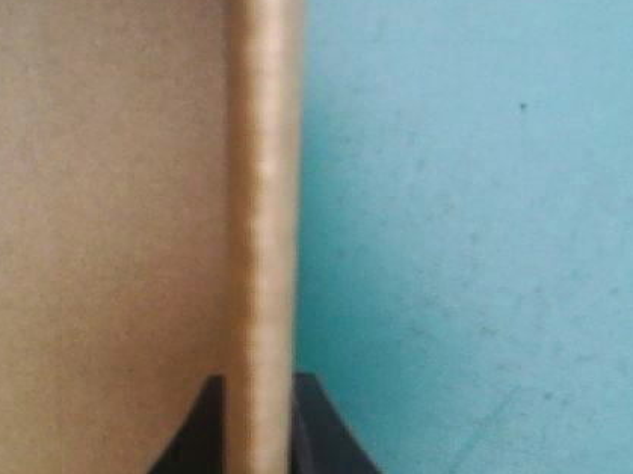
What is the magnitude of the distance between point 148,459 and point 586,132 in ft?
0.53

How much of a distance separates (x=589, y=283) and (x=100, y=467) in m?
0.15

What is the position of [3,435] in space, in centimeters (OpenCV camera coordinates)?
(-7.0, 4.4, 16.2)

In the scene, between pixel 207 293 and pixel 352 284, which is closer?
pixel 207 293

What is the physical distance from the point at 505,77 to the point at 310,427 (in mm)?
164

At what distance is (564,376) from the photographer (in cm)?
23.7

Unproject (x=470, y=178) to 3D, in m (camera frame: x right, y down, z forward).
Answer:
(0.047, -0.018, 0.236)

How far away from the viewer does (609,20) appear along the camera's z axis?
0.23 meters

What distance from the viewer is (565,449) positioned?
0.778 feet

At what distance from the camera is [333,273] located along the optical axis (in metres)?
0.24

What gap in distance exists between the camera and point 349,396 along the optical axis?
23.8cm

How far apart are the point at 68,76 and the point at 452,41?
0.12 meters

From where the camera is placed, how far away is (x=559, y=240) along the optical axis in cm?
23.6

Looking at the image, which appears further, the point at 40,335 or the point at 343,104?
the point at 343,104

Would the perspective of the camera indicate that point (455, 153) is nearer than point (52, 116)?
No

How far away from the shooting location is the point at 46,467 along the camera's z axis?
16.4 cm

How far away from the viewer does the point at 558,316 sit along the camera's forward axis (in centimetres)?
23.7

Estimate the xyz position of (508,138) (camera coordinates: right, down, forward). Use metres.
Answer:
(0.058, -0.030, 0.235)

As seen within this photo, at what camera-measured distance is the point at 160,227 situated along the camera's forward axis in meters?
0.16

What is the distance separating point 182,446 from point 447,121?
16.5 cm
